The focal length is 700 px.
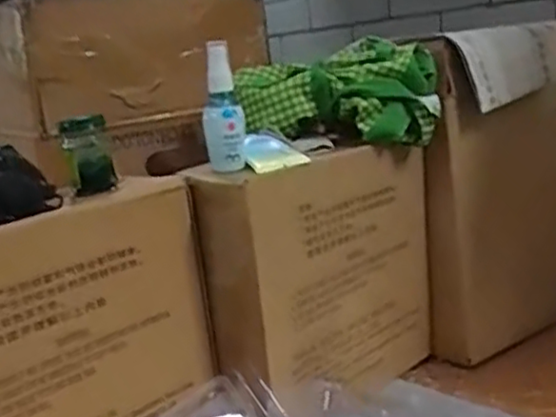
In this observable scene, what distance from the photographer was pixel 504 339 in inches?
34.06

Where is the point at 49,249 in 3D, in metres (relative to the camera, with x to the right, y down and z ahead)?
(-0.179, 0.033, 0.545)

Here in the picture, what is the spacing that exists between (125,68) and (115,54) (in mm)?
24

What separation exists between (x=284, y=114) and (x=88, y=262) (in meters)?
0.285

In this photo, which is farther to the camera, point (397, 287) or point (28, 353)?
point (397, 287)

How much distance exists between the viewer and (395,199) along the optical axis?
769 millimetres

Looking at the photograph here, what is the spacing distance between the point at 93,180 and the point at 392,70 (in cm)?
32.8

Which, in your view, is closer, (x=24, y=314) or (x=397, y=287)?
(x=24, y=314)

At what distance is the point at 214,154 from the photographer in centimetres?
66.0

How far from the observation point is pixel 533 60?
850mm

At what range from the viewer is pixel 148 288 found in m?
0.614

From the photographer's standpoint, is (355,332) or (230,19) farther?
(230,19)

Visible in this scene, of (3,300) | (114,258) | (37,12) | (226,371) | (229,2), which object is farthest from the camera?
(229,2)

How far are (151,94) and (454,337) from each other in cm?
46.0

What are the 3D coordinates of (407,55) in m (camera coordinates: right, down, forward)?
(0.136, -0.161, 0.742)

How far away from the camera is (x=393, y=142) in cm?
75.2

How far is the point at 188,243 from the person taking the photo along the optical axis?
635mm

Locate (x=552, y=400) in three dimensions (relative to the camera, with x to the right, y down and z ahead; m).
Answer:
(0.297, 0.208, 0.766)

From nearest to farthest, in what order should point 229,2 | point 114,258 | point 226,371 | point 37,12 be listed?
point 114,258, point 226,371, point 37,12, point 229,2

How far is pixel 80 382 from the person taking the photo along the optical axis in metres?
0.578

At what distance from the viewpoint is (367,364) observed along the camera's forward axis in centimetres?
76.3

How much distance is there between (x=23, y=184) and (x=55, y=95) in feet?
0.825

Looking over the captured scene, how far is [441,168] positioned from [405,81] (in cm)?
12.1
